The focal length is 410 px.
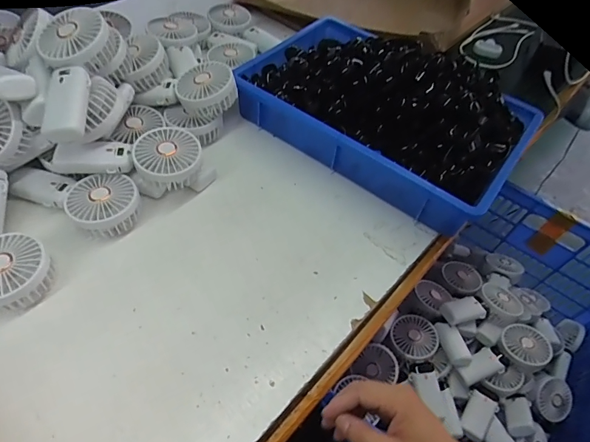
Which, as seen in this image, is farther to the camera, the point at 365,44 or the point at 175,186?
the point at 365,44

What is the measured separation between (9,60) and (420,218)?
0.60 metres

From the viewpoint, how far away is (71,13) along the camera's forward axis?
0.52m

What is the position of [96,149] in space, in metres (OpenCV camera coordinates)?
(-0.262, -0.095, 0.536)

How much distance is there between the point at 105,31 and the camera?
0.50 m

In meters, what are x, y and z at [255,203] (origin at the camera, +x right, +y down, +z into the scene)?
(-0.057, -0.026, 0.593)

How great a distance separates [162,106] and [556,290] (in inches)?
40.29

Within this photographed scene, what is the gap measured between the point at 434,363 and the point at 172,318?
523 mm

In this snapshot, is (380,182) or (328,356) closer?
(328,356)

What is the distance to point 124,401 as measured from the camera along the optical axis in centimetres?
41.4

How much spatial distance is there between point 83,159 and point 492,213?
0.95m

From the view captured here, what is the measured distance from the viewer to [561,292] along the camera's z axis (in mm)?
1032

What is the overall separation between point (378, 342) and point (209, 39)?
0.68 meters

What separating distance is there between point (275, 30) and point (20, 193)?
638 mm

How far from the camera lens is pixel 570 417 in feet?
2.84

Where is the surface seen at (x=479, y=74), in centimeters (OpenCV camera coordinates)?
(28.5, -22.6, 62.8)

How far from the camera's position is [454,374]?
2.529ft

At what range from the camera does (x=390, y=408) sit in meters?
0.38

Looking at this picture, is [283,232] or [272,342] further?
[283,232]

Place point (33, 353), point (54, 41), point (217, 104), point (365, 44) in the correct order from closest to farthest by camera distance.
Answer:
point (33, 353) < point (54, 41) < point (217, 104) < point (365, 44)

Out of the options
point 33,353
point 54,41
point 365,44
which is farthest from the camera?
point 365,44

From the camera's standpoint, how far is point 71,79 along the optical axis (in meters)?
0.48

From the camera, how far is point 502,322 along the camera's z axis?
817 millimetres
